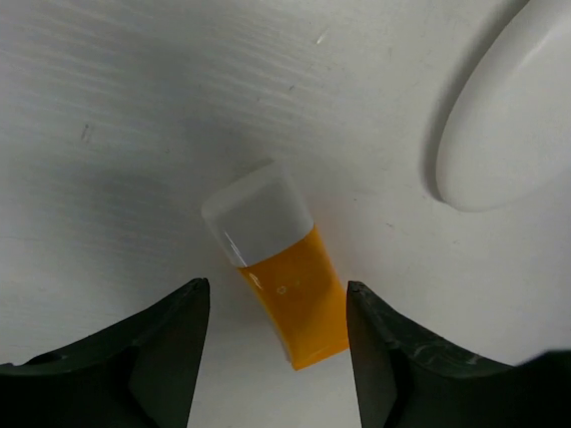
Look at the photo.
Input: Would moving the gripper 4 centimetres in its pointing direction leave it still before the white cap? True or false?
Output: False
